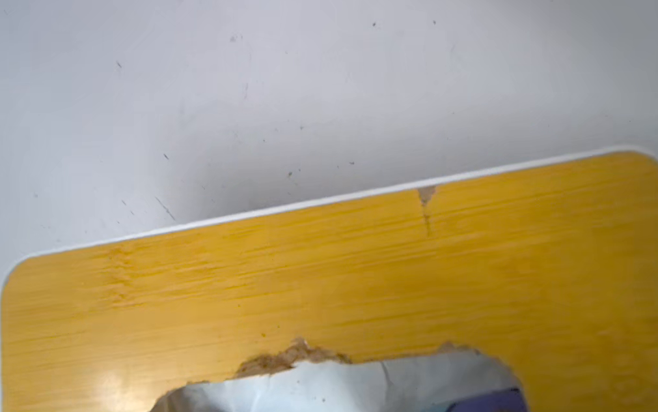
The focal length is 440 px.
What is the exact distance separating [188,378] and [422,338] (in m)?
0.070

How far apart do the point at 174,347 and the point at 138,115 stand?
164 mm

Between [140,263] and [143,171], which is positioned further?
[143,171]

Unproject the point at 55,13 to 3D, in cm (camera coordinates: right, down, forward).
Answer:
(-16.8, -10.8, 27.8)

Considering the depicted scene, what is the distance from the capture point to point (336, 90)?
0.240 metres

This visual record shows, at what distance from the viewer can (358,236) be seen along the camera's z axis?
0.421ft

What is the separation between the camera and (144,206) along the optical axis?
24.3 centimetres

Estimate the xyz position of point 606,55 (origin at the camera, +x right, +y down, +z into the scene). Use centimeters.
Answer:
(13.5, -6.7, 22.3)

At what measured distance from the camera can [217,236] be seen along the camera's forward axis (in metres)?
0.135

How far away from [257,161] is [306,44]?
0.066m

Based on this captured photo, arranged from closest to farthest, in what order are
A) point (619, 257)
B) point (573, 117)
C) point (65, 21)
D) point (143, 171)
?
point (619, 257) < point (573, 117) < point (143, 171) < point (65, 21)

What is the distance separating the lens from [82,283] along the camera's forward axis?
0.139m

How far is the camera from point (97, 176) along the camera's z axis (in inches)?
9.88

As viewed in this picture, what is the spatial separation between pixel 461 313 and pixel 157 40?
0.229m

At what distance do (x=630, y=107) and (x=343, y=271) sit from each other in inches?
6.96

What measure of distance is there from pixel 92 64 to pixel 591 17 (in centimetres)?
27.3

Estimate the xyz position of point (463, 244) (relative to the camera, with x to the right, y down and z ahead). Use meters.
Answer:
(0.038, 0.011, 0.123)

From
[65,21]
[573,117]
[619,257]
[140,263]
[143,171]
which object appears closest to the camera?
[619,257]

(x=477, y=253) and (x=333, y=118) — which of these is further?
(x=333, y=118)

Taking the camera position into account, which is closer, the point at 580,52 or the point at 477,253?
the point at 477,253

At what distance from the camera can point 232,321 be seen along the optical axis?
0.423ft

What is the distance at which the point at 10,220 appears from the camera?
254 mm

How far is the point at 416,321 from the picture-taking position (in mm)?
121
